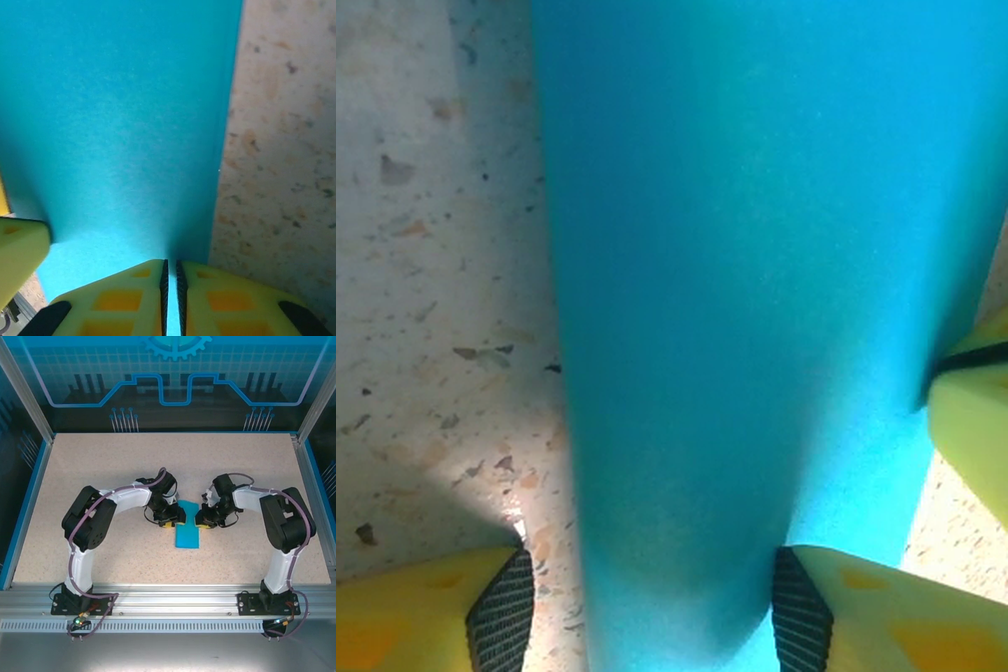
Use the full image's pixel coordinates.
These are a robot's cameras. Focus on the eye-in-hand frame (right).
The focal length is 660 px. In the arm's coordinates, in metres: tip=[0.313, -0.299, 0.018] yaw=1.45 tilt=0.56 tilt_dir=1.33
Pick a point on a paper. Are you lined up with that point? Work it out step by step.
Paper: at (773, 182)
Going straight down, the gripper lands at: (632, 551)
Error right in the image: about 0.020 m
Error up in the image: about 0.053 m
Image right, in the arm's axes = (cos(yaw), sin(yaw)) = (cos(1.45), sin(1.45)) = (0.121, 0.993)
Image up, in the arm's axes = (-sin(yaw), cos(yaw)) = (-0.993, 0.121)
Move = error right * image right + error up * image up = 0.020 * (0.121, 0.993) + 0.053 * (-0.993, 0.121) = (-0.050, 0.026) m
Target = tip + move = (0.313, -0.299) + (-0.050, 0.026) = (0.263, -0.273) m
Distance to move = sqrt((-0.050)^2 + 0.026^2) = 0.056 m
Lined up (within 0.02 m)? 0.056 >= 0.02, so no
